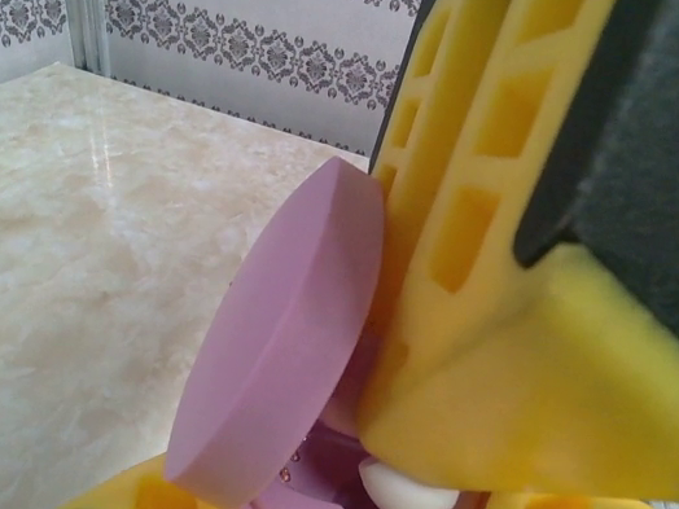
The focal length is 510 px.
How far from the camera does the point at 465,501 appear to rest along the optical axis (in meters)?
0.066

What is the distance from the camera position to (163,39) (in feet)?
2.548

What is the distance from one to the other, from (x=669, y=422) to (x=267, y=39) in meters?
0.774

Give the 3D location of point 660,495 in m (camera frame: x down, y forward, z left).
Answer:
(0.022, 0.044, -0.029)

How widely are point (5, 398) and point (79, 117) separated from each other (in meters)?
0.422

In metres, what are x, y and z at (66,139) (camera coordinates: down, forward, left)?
(-0.132, 0.595, 0.312)

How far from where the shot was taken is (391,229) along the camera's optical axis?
0.067 metres

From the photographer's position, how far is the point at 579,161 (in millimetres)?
32

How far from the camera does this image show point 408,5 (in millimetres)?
655

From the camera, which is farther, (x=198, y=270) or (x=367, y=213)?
(x=198, y=270)

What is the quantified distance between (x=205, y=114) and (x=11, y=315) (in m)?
0.415

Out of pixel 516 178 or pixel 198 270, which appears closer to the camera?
pixel 516 178

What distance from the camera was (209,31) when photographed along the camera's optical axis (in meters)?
0.750

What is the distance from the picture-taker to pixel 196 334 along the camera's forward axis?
0.396m

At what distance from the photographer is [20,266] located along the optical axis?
42.1 centimetres

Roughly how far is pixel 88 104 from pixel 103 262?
32.9 cm

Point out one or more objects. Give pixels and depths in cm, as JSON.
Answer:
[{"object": "pale pink earbud", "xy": [404, 491], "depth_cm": 6.2}, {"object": "open pink charging case", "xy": [279, 352], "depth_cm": 5.0}]

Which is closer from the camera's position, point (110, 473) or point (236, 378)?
point (236, 378)
